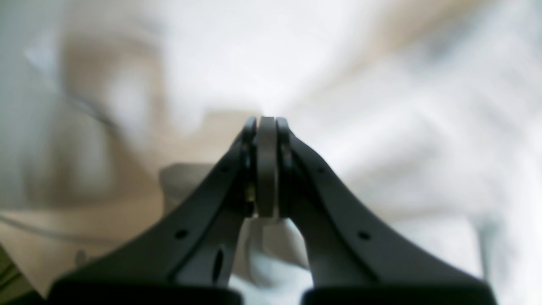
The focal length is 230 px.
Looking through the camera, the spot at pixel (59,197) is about 14.3 cm away.
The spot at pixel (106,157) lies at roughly 14.2 cm from the camera.
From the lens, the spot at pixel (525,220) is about 13.2 cm away.
